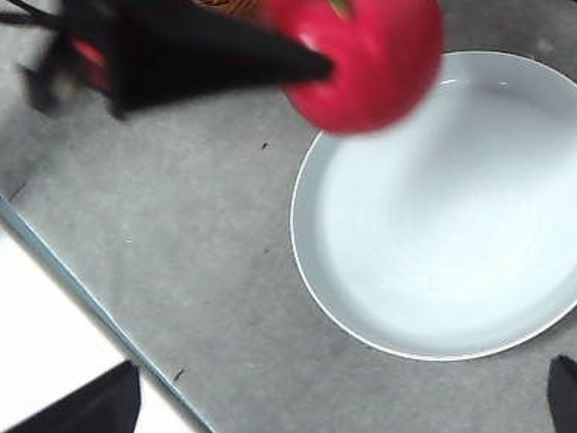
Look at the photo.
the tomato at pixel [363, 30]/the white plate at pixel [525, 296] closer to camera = tomato
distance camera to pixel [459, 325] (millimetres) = 344
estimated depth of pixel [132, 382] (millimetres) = 121
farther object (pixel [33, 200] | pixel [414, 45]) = pixel [33, 200]
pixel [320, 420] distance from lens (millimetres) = 363
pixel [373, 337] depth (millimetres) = 355
